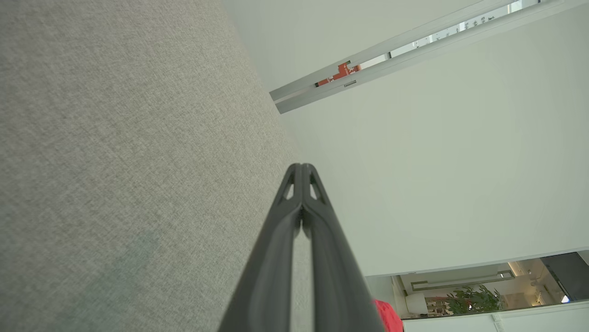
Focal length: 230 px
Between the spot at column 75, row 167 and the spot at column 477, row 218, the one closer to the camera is the spot at column 75, row 167.
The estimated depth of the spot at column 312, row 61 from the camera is 61.4 centimeters.
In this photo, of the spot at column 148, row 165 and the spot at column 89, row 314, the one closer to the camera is the spot at column 89, row 314.
